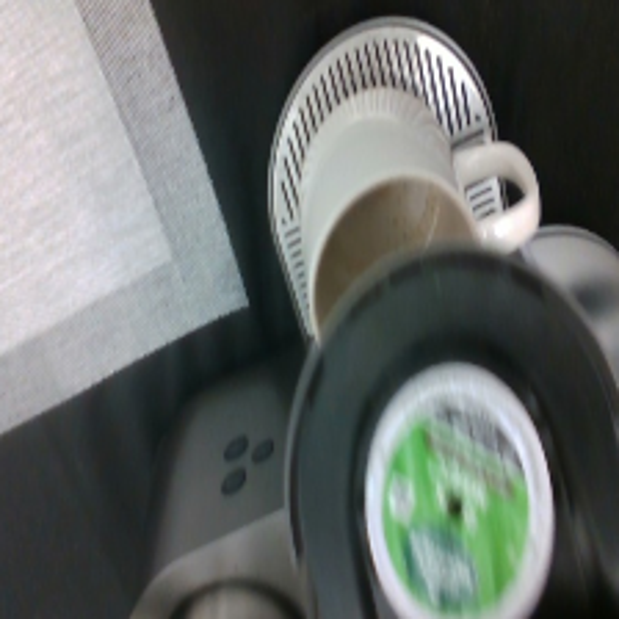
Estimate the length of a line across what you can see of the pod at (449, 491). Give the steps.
True size: about 4.9 cm
Endpoints: (366, 491), (551, 491)
Size in pixels = 551 - 366 = 185 px
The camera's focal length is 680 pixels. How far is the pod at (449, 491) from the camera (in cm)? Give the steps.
Distance from the camera = focal length * true size / size in pixels = 680 * 4.9 / 185 = 18.0 cm
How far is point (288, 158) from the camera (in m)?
0.429
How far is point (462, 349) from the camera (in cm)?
20.7
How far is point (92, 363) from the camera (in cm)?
50.4
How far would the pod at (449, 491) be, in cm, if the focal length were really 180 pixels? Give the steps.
Distance from the camera = focal length * true size / size in pixels = 180 * 4.9 / 185 = 4.8 cm
